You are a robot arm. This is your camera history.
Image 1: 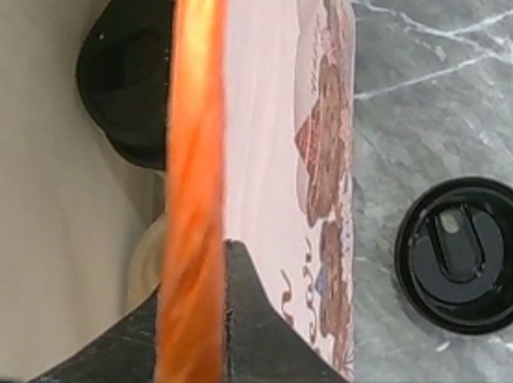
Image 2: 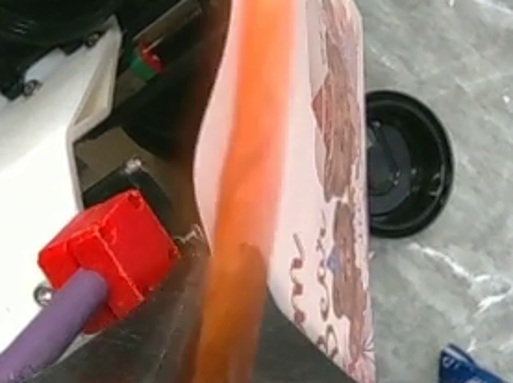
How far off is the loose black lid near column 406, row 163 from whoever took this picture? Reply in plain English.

From where the picture was taken, the loose black lid near column 406, row 163 is about 0.464m away.

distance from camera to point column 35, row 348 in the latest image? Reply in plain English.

From where the picture was taken, point column 35, row 348 in the latest image is about 0.121m away.

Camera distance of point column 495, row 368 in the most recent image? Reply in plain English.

The z-distance from the camera to point column 495, row 368 in the most recent image is 0.474m.

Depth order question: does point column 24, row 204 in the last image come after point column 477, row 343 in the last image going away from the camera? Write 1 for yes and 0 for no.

0

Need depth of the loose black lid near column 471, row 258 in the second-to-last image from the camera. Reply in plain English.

In camera coordinates, the loose black lid near column 471, row 258 in the second-to-last image has a depth of 0.430m.

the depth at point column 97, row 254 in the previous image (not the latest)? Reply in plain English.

The depth of point column 97, row 254 in the previous image (not the latest) is 0.342m.

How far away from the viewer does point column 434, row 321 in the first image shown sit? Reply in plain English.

Seen from the camera, point column 434, row 321 in the first image shown lies at a depth of 0.416m.

